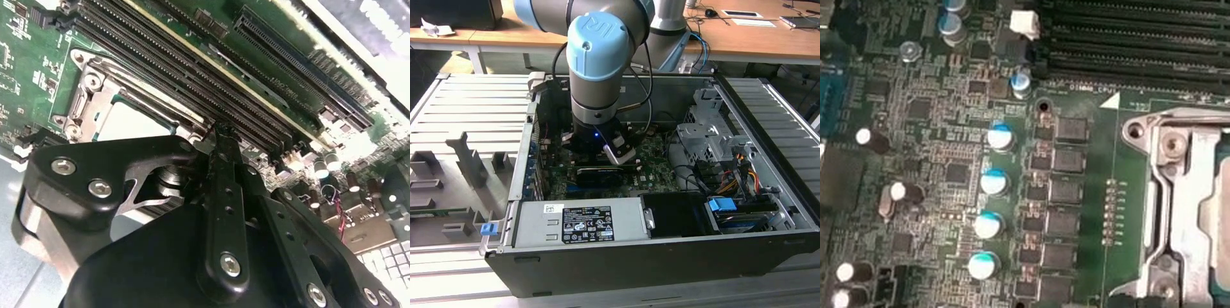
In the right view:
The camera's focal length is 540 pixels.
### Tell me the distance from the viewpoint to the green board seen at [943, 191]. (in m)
0.184m

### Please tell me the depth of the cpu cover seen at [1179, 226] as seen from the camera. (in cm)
16.7cm

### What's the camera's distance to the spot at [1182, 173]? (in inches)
6.7in

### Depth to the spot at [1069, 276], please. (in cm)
17.0cm

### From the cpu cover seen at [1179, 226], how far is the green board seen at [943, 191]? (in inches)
3.1in

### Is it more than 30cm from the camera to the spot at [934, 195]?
no

